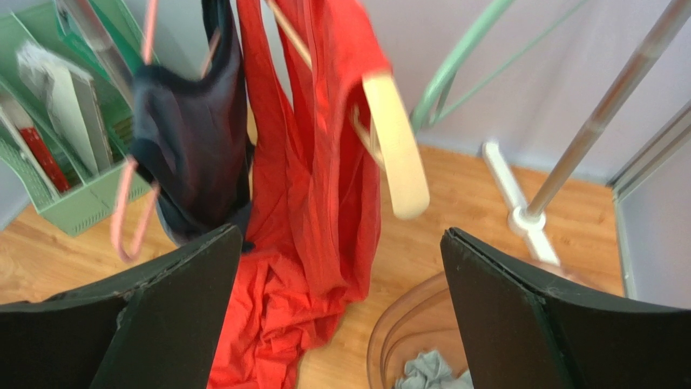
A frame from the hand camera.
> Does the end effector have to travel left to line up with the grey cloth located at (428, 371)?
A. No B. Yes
A
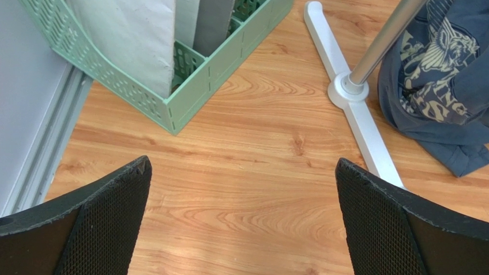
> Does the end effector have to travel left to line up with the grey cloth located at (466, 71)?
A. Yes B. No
B
